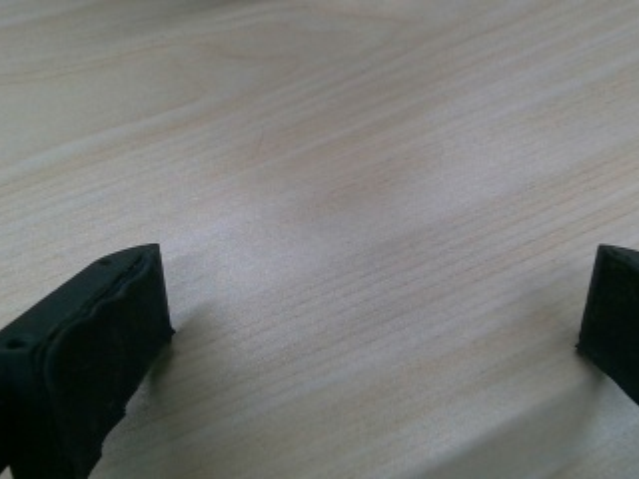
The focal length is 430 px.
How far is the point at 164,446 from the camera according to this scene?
3.50 inches

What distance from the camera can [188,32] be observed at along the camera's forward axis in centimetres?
14.6

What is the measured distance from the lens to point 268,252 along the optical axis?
10.8 centimetres

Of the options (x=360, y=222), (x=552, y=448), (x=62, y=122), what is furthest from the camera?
(x=62, y=122)

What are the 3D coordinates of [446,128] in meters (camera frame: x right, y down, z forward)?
(0.037, -0.032, 0.123)

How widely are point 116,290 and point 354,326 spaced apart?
0.050 meters

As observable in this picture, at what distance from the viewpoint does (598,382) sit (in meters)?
0.090

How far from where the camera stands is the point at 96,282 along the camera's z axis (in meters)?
0.071

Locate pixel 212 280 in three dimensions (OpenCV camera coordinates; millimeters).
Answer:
(-26, 10, 105)

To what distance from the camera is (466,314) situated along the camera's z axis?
9.8 cm

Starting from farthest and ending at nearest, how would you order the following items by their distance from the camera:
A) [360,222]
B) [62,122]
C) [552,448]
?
[62,122] > [360,222] > [552,448]

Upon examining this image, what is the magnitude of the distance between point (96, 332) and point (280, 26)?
11.9cm

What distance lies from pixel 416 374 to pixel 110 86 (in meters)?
0.123

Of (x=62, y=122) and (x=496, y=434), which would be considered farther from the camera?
(x=62, y=122)

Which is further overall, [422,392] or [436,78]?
[436,78]

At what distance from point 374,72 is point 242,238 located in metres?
0.068

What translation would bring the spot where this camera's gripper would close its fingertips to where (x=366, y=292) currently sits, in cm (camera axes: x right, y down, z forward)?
(-0.3, 0.6, -1.1)

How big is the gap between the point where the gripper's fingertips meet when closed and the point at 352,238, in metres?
0.010

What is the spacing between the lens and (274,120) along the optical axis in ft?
0.417

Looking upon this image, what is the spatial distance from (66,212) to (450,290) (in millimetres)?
101

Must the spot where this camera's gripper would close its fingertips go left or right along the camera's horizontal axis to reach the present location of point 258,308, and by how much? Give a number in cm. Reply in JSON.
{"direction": "left", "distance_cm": 2.8}

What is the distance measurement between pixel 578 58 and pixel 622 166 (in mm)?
42

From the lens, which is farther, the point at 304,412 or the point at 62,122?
the point at 62,122

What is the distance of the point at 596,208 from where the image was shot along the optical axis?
0.108 meters

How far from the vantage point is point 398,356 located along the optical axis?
0.094 m

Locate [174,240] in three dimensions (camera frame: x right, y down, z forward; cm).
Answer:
(-3.6, 0.0, 11.0)

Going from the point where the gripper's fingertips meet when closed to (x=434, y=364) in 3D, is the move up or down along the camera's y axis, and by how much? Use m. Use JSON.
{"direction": "down", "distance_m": 0.021}
